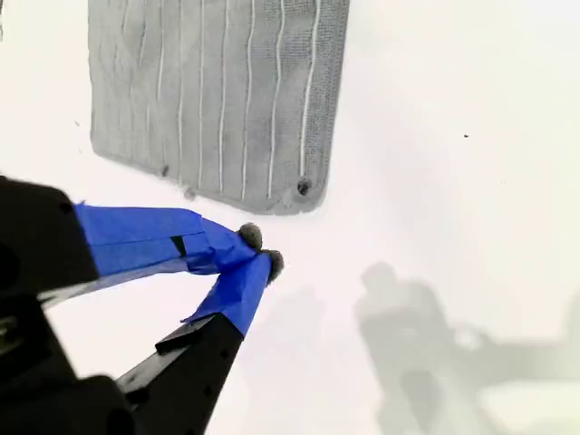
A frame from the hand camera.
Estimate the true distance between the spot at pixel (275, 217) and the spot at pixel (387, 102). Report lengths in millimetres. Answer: 107
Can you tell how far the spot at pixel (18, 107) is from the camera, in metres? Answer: 0.620
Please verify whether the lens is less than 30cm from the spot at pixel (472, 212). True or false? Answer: true
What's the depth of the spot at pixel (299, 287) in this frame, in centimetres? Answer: 26.6
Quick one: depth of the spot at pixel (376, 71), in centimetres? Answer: 21.1
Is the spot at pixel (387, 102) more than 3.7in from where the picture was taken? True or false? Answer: true
